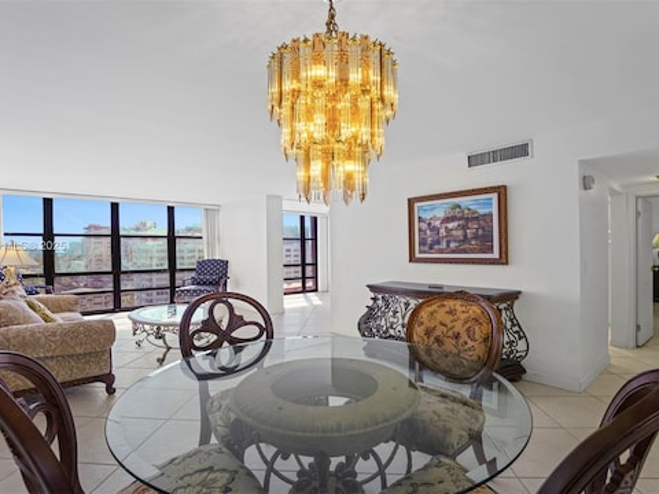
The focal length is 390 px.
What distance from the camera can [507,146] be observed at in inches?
142

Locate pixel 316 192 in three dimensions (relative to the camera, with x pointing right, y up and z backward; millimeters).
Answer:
(-70, 291, -2113)

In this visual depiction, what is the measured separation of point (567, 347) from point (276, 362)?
2.57m

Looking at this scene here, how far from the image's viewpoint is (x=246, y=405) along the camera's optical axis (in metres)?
1.48

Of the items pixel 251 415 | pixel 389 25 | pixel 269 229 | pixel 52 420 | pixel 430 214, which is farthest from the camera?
pixel 269 229

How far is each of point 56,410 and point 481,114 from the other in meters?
2.97

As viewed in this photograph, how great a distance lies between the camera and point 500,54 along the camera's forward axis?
200 cm

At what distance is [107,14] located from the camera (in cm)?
167

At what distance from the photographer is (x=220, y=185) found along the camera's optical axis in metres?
5.90

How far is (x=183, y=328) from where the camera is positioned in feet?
7.16

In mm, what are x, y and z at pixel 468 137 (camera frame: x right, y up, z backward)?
(1229, 961, -3463)

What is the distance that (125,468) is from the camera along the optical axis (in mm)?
1077

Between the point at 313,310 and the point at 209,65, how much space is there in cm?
553

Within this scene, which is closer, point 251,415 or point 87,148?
point 251,415

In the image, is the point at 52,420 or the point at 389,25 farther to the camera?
the point at 389,25

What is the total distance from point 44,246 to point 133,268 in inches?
56.4

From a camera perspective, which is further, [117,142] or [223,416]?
[117,142]

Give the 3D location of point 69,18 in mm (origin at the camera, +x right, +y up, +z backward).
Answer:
(-1120, 984, -1693)

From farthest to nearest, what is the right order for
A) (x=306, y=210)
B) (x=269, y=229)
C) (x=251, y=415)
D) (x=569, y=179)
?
1. (x=306, y=210)
2. (x=269, y=229)
3. (x=569, y=179)
4. (x=251, y=415)

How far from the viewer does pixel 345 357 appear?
2.17m

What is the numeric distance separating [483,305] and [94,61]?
2377mm

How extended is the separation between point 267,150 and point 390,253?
1853mm

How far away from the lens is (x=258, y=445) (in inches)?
49.2
